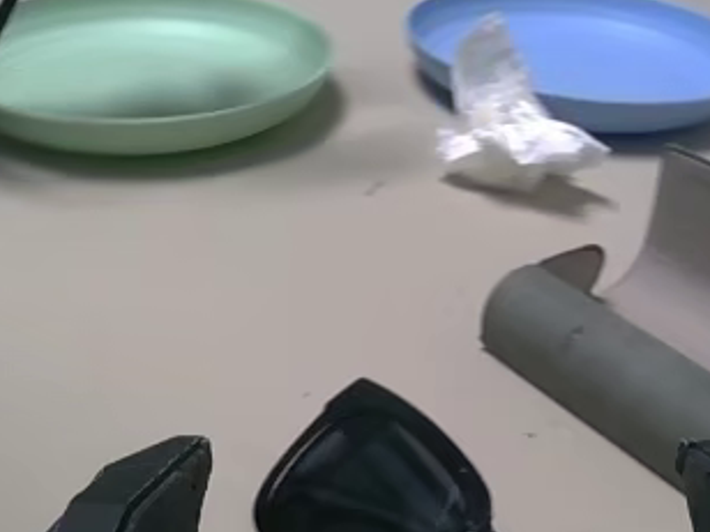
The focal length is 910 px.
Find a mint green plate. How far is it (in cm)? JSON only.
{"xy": [109, 70], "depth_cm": 46.2}
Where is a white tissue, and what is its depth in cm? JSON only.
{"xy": [508, 143], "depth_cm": 37.8}
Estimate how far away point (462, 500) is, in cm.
21.5
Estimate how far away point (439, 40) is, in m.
0.496
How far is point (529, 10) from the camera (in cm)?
54.7
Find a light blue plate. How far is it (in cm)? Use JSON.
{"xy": [621, 63], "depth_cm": 50.1}
